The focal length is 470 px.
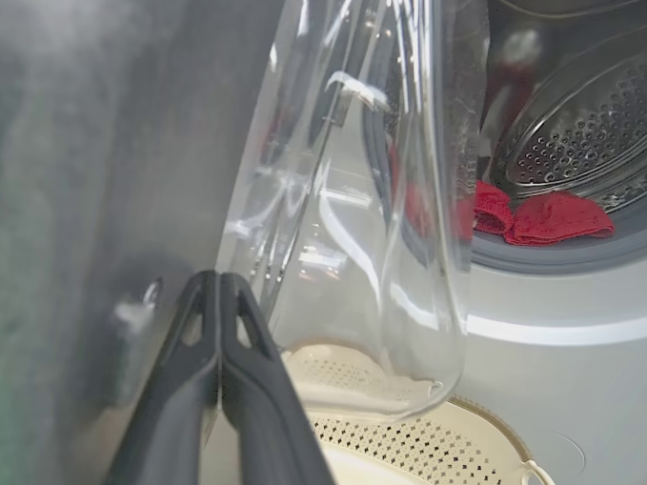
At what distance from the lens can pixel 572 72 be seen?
455 mm

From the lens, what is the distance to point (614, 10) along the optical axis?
417 mm

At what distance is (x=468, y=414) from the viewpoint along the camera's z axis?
0.569m

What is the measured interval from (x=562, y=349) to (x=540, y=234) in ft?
0.398

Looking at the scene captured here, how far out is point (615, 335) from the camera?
513 millimetres

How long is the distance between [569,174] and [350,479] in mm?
419

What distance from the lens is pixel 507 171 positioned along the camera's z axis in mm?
527

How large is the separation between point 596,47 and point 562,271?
20.6 cm

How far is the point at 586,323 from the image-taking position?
524 millimetres

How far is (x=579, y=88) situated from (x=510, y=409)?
359 millimetres

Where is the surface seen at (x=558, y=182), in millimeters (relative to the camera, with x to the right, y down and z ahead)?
(232, -60, 515)

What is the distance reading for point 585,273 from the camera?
50.1 centimetres

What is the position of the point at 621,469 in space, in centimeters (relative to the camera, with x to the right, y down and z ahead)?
(34.0, 26.2, 59.7)

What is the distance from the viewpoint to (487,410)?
1.856 feet

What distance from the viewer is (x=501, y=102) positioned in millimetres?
489

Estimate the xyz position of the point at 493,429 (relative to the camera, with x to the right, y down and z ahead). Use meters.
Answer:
(0.186, 0.209, 0.560)
